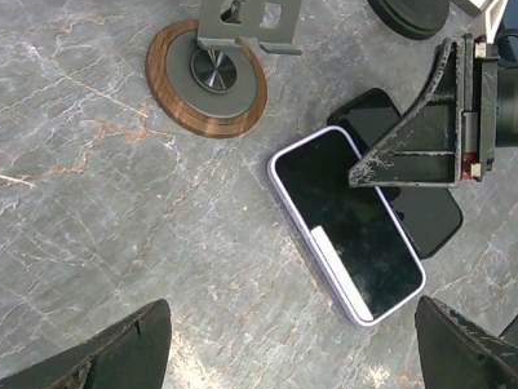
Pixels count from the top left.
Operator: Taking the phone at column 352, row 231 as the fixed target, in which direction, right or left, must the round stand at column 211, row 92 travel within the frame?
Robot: right
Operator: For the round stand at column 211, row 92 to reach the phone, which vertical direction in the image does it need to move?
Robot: down
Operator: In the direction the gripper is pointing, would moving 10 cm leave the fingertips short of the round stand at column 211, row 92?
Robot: yes
